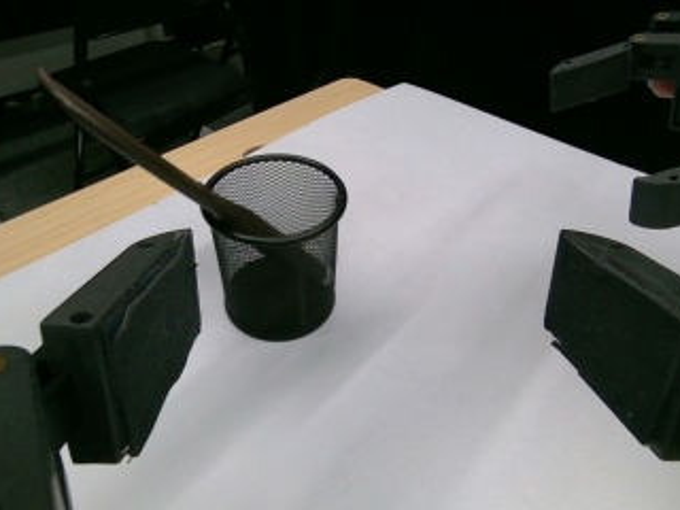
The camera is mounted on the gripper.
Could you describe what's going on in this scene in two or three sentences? A round black mesh holder stands on a large white sheet covering a light wooden table, with a long brown wooden utensil leaning inside it. Dark gripper fingers frame the left and right sides, and more dark gripper-like parts are visible at the upper right. The background is dim, with what looks like a dark chair at the upper left.
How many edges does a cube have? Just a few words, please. Twelve edges
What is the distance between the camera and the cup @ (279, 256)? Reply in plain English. Along the camera's viewing axis, the cup @ (279, 256) is 10.5 inches out.
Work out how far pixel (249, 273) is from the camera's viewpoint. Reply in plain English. Along the camera's viewing axis, pixel (249, 273) is 11.1 inches out.
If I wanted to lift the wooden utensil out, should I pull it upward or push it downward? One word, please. Upward
